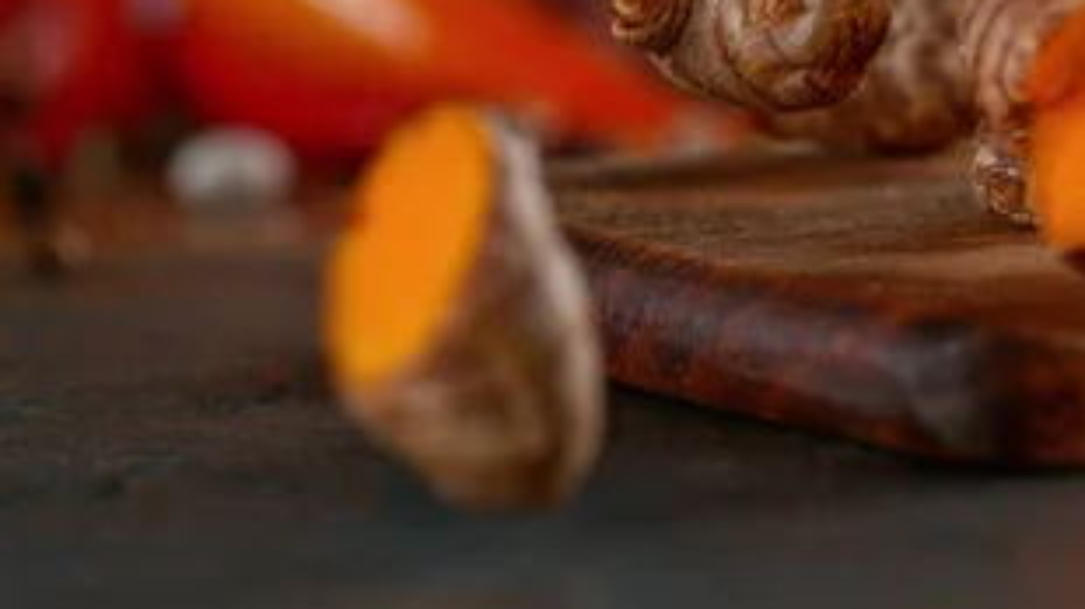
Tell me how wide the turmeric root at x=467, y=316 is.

roughly 0.8 inches

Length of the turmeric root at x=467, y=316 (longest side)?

roughly 1.2 inches

